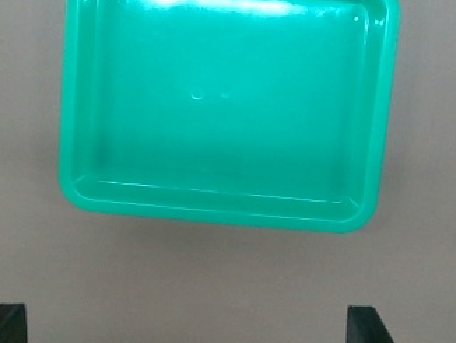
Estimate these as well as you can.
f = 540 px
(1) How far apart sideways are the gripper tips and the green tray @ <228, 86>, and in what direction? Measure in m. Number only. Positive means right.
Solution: 0.016
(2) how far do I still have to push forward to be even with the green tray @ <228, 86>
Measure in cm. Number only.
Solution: 41.8
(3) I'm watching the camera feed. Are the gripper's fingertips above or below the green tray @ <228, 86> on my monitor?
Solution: below
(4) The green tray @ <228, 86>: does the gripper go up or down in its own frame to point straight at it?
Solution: up
